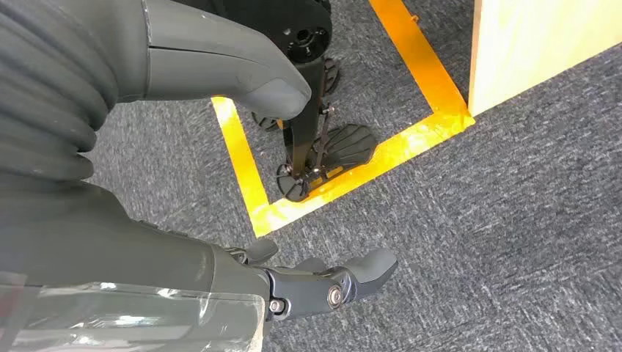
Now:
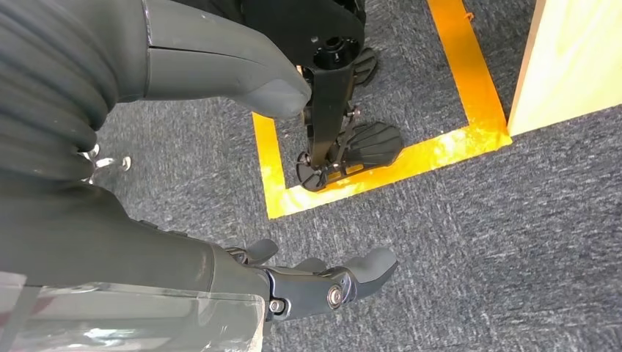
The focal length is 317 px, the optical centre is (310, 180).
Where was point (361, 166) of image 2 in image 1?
[341, 168]
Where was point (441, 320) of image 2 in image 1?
[445, 302]
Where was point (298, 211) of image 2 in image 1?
[285, 224]
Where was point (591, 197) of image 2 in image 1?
[554, 158]
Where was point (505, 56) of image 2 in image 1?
[453, 48]
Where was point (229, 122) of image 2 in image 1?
[201, 149]
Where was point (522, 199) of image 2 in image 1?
[495, 171]
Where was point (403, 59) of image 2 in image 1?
[362, 64]
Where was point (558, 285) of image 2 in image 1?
[544, 244]
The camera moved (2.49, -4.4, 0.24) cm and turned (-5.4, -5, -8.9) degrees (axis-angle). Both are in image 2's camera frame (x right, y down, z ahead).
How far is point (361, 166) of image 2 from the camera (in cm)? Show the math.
Match in image 1: (341, 168)
Lens distortion: small
Corrected for the turn = (341, 168) rotated by (5.4, 5, 8.9) degrees = (373, 145)
Disparity in y = 145 - 166 = -21 px
Pixels from centre = 145 - 180 = -35 px
Depth = (focal length * move down - pixels from centre * move ahead) / disparity = (317 * (-4.4) - (-35) * 0.24) / (-21) = (-1394.8 - (-8.4)) / (-21) = -1386.4 / (-21) = 66.0 cm
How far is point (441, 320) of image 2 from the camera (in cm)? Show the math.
Match in image 1: (445, 302)
Lens distortion: small
Corrected for the turn = (445, 302) rotated by (5.4, 5, 8.9) degrees = (455, 294)
Disparity in y = 294 - 320 = -26 px
Pixels from centre = 294 - 180 = 114 px
Depth = (focal length * move down - pixels from centre * move ahead) / disparity = (317 * (-4.4) - 114 * 0.24) / (-26) = (-1394.8 - 27.36) / (-26) = -1422.16 / (-26) = 54.7 cm
